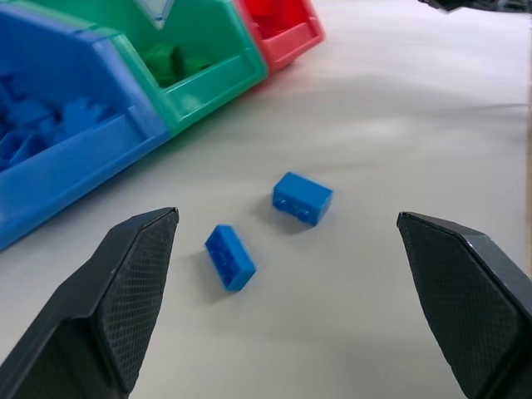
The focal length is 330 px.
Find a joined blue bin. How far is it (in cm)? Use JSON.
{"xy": [78, 120], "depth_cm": 21.0}
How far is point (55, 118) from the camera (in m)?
0.238
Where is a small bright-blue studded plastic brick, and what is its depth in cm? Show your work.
Location: (300, 197)
Opposite edges: (276, 185), (325, 210)
Size in pixels = sqrt((325 - 276)**2 + (210 - 185)**2) = 55 px
Real size ~ 3.3 cm
Depth = focal length * real size / size in pixels = 330 * 3.3 / 55 = 19.8 cm
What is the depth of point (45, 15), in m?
0.214
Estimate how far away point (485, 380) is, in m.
0.064
